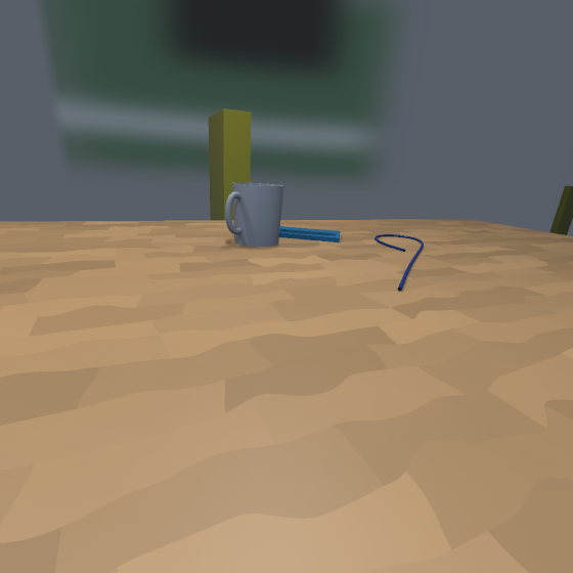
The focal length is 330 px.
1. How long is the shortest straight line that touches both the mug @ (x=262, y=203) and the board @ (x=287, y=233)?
0.8 inches
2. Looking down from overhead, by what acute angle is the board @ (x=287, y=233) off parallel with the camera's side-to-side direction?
9 deg
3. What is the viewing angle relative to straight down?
71 deg
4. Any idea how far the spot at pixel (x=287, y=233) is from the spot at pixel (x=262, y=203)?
4.7 inches
